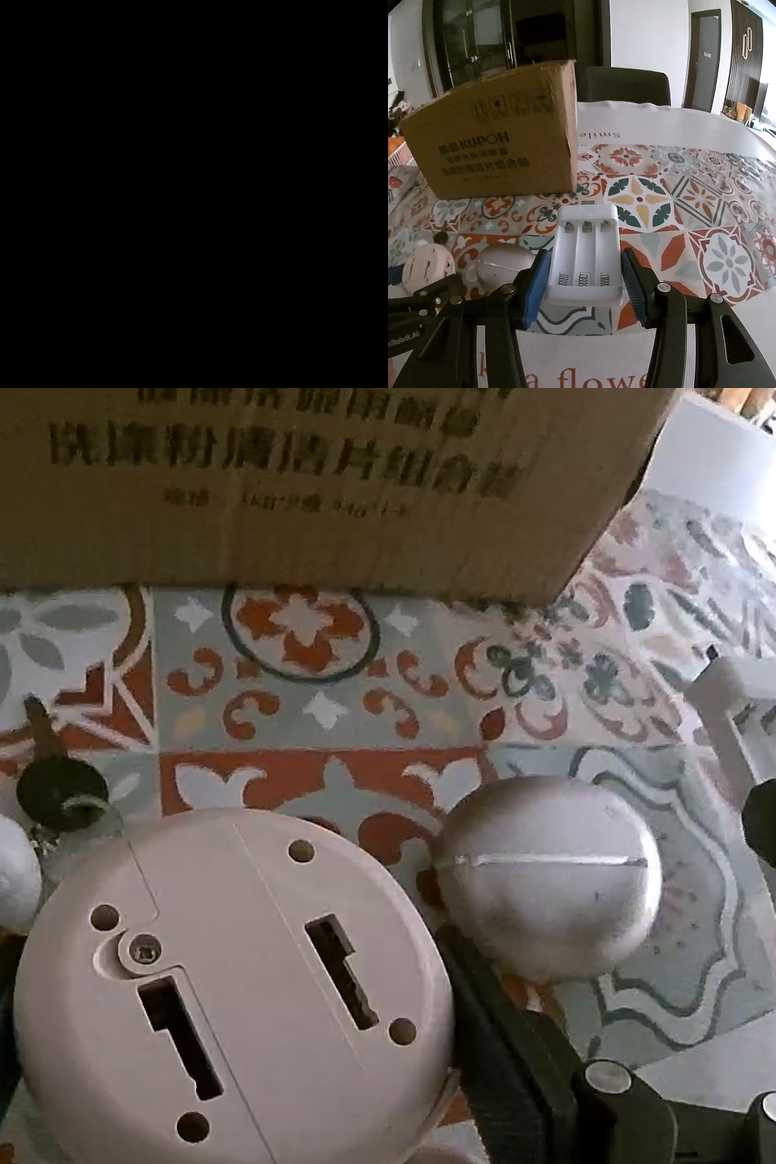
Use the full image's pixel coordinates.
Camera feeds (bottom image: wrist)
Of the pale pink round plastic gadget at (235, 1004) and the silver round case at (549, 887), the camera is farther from the silver round case.
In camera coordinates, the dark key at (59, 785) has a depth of 0.138 metres.
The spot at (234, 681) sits 0.177 metres from the camera.
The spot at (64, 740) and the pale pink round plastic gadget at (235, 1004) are 0.097 metres apart.
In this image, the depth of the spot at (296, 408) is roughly 0.144 metres.
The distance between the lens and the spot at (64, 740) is 0.150 metres.
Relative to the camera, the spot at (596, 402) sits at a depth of 0.160 metres.
